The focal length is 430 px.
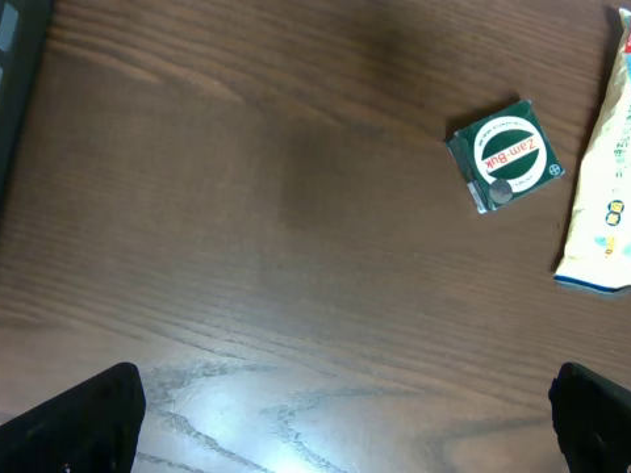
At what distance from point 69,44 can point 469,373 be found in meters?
0.374

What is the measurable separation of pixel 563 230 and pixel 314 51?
23.5cm

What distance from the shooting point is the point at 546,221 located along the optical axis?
318 millimetres

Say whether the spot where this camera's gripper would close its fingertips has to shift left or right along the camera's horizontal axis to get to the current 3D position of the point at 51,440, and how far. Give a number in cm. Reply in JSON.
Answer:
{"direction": "left", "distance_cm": 4.9}

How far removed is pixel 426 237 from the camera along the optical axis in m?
0.314

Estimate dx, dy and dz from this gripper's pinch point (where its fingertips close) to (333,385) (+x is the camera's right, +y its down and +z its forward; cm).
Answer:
(0.7, 7.3, 20.9)

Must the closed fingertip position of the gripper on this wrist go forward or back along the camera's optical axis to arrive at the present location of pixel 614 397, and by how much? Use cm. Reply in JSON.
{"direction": "back", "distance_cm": 2.4}

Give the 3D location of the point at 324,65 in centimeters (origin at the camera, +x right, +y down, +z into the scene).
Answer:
(0.7, -12.8, 31.9)

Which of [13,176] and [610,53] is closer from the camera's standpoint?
[13,176]

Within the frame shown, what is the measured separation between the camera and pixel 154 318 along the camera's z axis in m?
0.302

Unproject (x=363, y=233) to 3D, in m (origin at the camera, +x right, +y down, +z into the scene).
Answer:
(0.036, -0.002, 0.312)

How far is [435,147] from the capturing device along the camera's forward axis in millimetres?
318

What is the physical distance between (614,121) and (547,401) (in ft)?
0.698

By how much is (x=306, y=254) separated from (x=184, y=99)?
0.466 ft

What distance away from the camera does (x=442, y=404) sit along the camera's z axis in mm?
306

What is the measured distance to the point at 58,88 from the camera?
0.310 meters

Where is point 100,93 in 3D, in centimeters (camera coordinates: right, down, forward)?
(-15.1, -10.1, 31.1)

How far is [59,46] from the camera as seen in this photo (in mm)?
312

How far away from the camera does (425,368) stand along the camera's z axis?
30.7 cm

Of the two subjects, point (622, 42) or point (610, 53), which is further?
point (610, 53)

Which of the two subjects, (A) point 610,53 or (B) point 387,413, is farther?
(A) point 610,53

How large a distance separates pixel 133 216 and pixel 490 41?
0.300 metres

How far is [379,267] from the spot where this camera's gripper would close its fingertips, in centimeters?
22.0

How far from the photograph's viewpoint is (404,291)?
0.310 metres

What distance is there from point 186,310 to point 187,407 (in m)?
0.067
